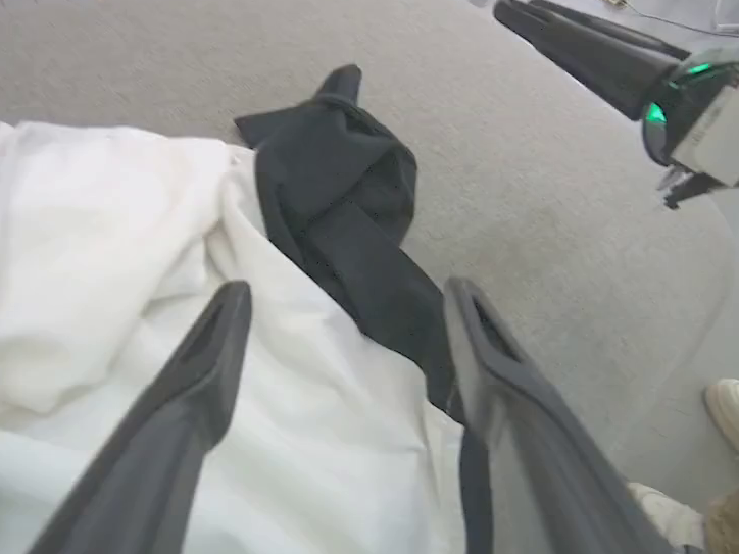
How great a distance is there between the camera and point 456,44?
0.492m

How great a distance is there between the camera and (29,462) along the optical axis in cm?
17.6

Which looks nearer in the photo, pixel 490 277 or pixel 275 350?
pixel 275 350

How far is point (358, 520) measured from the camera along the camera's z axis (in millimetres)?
217

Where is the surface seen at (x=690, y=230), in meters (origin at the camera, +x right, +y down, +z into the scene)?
(0.271, -0.040, 0.443)

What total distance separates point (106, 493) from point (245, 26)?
0.386 m

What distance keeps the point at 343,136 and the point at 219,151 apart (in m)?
0.073

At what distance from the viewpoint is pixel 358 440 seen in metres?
0.236

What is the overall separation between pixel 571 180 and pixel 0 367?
403 mm

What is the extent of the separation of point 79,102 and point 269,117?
11.1cm

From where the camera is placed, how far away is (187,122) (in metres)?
0.290

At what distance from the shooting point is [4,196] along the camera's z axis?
8.50 inches

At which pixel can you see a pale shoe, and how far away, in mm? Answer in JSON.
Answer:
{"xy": [736, 407], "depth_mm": 945}

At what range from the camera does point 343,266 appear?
0.271 meters

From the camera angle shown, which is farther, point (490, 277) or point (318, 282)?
point (490, 277)

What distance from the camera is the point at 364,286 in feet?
0.886

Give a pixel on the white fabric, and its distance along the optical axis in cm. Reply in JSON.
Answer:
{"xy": [67, 248], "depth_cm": 21.8}

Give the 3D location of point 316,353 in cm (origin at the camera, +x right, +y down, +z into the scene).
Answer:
(-2.6, 3.7, 24.5)

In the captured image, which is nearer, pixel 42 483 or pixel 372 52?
pixel 42 483
